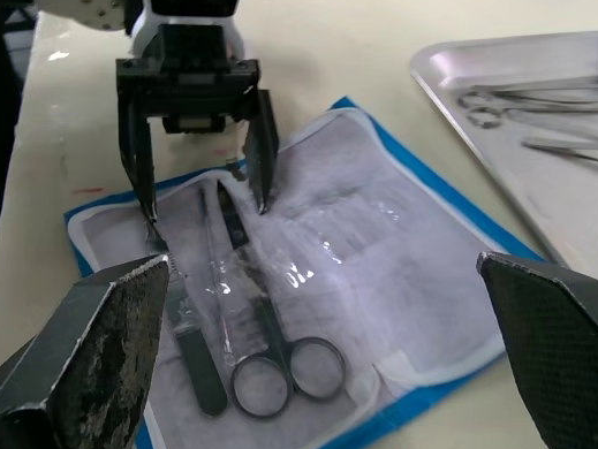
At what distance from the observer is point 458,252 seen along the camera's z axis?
0.692 feet

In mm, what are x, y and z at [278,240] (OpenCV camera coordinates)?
(-10, 7, 214)

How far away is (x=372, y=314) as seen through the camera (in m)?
0.185

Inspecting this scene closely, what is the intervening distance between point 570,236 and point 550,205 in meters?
0.024

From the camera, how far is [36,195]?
23.5cm

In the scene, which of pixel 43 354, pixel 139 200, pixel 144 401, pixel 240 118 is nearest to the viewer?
pixel 43 354

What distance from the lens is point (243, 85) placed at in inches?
9.69

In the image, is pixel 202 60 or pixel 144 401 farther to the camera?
pixel 202 60

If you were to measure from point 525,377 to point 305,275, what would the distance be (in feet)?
0.400

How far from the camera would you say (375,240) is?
0.703ft

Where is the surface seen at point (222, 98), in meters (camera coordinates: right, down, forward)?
(-0.042, -0.070, 0.249)

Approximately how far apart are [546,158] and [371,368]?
0.641 feet

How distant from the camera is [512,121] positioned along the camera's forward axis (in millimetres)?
312

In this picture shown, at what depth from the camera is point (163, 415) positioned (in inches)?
6.04

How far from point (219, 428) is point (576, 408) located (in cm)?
11.4

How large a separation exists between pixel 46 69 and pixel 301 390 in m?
0.320

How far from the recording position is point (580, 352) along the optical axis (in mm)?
68

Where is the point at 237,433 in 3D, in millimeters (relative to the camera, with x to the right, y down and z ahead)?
(-21, 70, 148)

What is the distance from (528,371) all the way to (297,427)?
0.091 meters

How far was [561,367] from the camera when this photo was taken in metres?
0.073

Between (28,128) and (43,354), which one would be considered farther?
(28,128)

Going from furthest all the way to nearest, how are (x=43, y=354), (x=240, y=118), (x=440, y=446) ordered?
(x=240, y=118) > (x=440, y=446) > (x=43, y=354)

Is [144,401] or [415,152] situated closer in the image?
[144,401]
